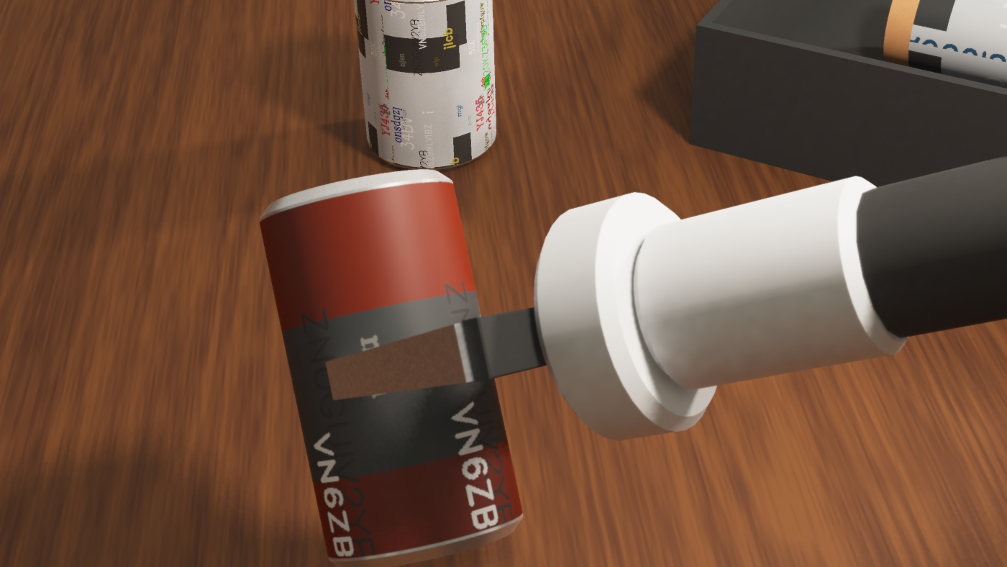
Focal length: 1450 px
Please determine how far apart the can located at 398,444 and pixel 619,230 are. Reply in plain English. approx 10.1 cm
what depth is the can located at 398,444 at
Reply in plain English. I'd say 45.1 cm.
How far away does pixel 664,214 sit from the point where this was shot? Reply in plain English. Somewhere near 43.4 cm.
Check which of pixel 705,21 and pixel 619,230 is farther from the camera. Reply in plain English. Pixel 705,21 lies farther out.
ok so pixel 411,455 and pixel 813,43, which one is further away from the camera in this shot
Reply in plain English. Pixel 813,43, it's more distant.
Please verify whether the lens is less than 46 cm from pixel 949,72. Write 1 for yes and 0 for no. 0
